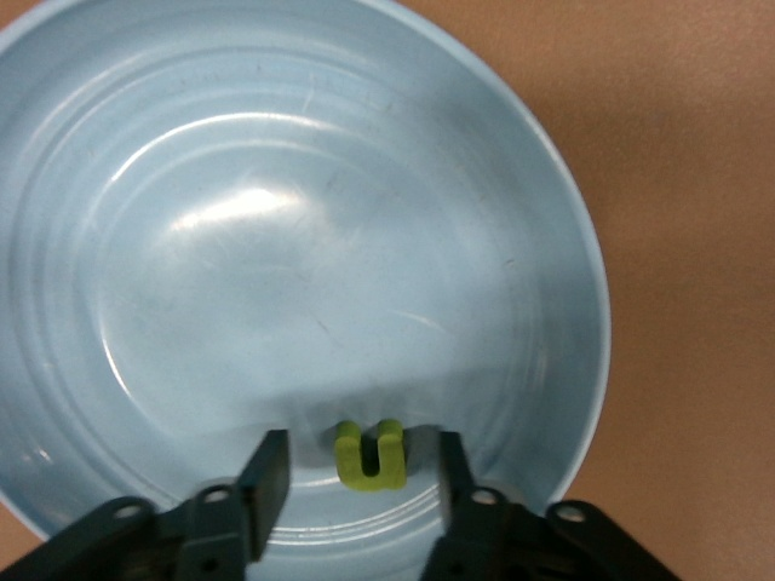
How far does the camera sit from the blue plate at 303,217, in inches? 6 inches
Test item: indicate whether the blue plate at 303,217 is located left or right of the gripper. left
